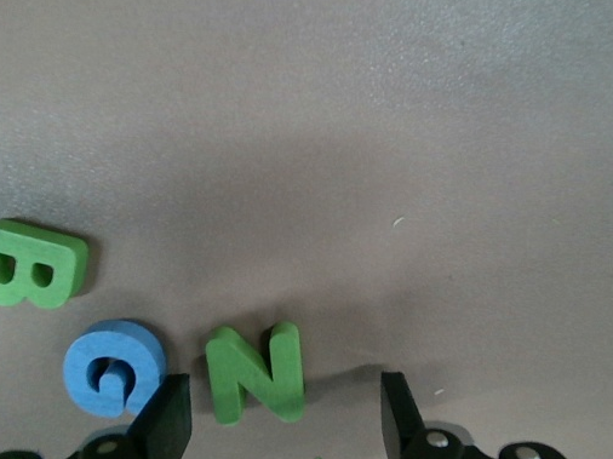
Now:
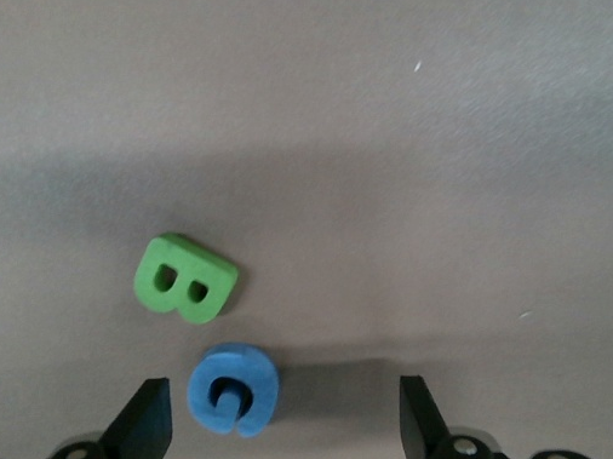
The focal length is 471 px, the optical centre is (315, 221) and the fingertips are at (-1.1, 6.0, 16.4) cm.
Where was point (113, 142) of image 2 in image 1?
out of view
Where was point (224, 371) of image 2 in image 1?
[97, 351]
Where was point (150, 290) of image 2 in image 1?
out of view
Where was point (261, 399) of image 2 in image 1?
[142, 372]
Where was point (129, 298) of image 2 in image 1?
out of view
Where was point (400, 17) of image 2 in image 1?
out of view
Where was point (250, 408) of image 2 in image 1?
[135, 384]
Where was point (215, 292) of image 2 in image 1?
[61, 272]
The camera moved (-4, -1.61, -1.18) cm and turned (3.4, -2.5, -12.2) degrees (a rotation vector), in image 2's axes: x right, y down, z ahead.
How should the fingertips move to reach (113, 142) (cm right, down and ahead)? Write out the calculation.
Same point in image 1: out of view, so can't triangulate
Depth ≈ 16.0 cm
Right of the camera = (x − centre x) × depth ÷ focal length = (113 − 315) × 16.0 ÷ 471 = -6.9 cm
Down from the camera = (y − centre y) × depth ÷ focal length = (142 − 221) × 16.0 ÷ 471 = -2.7 cm
From the fingertips = (right, down, depth) − fingertips = (-6.9, -2.7, 16.0) − (-1.1, 6.0, 16.4) = (-5.8, -8.7, -0.4) cm
Between the fingers? no
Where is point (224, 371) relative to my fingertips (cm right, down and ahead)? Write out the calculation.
Same point in image 1: (97, 351)
Lens distortion: small
Without the rotation = (97, 351) rotated by (-3.4, 2.5, 12.2) degrees = (93, 331)
Parallax in x = 93 − 224 = -131 px
Pixels from centre = 93 − 315 = -222 px
Depth = (focal length × move right − pixels from centre × move ahead) ÷ parallax = (471 × (-4) − (-222) × (-1.18)) ÷ (-131) = (-1884 − 261.96) ÷ (-131) = -2145.96 ÷ (-131) = 16.4 cm
Right of the camera = (x − centre x) × depth ÷ focal length = (224 − 315) × 16.4 ÷ 471 = -3.2 cm
Down from the camera = (y − centre y) × depth ÷ focal length = (371 − 221) × 16.4 ÷ 471 = 5.2 cm
From the fingertips = (right, down, depth) − fingertips = (-3.2, 5.2, 16.4) − (-1.1, 6.0, 16.4) = (-2.1, -0.8, 0.0) cm
Between the fingers? maybe
